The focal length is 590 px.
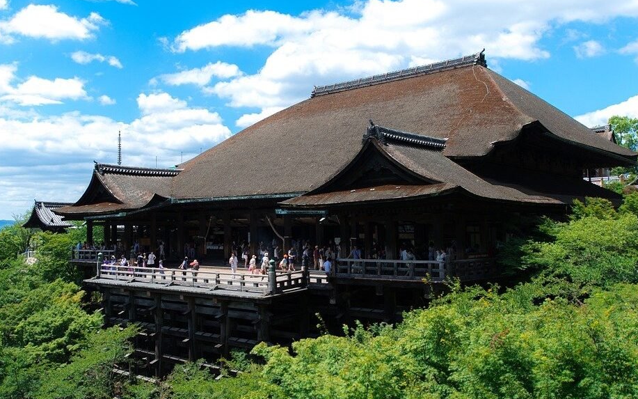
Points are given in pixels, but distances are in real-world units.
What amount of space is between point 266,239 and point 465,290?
12.1 metres

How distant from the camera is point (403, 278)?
18624 mm

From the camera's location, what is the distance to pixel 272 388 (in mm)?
12988

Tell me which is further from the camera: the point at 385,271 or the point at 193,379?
the point at 385,271

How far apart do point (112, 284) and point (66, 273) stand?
640 centimetres

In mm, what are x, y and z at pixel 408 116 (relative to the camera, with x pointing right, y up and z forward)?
(4274, 4009, 28754)

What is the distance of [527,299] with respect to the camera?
1731 centimetres

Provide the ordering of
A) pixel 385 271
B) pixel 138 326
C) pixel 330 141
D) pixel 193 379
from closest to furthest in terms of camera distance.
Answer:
pixel 193 379 < pixel 385 271 < pixel 138 326 < pixel 330 141

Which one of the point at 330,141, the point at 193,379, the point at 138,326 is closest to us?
the point at 193,379

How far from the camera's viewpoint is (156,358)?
2489cm

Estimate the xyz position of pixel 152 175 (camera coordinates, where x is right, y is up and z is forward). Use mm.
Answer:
(-9578, 1395, 32929)

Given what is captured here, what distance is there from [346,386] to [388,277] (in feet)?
26.0

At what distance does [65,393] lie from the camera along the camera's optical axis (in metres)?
17.6

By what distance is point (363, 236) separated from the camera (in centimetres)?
2574

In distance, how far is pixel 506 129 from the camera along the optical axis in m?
23.8

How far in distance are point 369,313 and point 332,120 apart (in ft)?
45.5

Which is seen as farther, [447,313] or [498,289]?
[498,289]

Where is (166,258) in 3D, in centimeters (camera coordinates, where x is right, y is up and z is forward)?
(-812, -315, 3067)

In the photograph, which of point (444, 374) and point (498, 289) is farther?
point (498, 289)

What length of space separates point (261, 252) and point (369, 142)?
8.66m

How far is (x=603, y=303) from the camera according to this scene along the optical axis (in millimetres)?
15250

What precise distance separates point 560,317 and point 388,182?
8.57m

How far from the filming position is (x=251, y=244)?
26304mm
